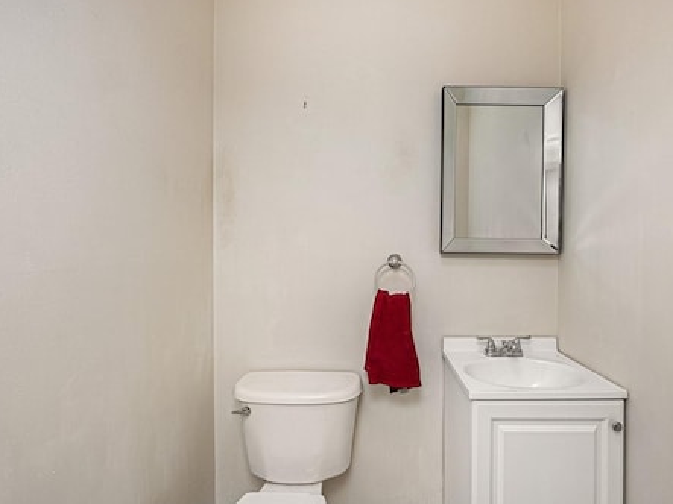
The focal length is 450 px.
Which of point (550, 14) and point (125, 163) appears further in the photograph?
point (550, 14)

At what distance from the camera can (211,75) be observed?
1.87 metres

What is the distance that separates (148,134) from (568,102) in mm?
1492

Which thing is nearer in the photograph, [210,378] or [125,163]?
[125,163]

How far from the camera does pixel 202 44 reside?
1.77 metres

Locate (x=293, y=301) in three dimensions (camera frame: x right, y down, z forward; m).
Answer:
(-0.17, 0.20, 1.86)

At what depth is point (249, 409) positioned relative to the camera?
5.45 ft

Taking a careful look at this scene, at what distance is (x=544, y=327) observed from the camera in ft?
5.82

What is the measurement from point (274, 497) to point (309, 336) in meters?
0.61

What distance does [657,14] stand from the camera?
3.69ft

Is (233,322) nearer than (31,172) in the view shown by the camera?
No

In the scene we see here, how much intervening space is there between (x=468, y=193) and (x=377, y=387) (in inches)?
34.2

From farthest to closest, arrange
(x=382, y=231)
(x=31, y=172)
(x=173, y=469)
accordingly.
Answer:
1. (x=382, y=231)
2. (x=173, y=469)
3. (x=31, y=172)

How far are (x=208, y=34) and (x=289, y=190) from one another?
680 millimetres

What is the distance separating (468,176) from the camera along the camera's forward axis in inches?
68.9

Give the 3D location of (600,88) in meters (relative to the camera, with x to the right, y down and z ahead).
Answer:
(0.87, -0.53, 1.42)

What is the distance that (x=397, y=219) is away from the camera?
182cm

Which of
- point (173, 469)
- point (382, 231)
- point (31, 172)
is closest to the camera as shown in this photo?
point (31, 172)

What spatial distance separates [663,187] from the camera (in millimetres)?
1086

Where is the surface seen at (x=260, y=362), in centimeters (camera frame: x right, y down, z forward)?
(-31, 45, 187)

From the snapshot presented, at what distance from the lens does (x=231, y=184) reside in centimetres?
188

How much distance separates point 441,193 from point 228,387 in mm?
1173

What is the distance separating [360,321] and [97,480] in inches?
40.0
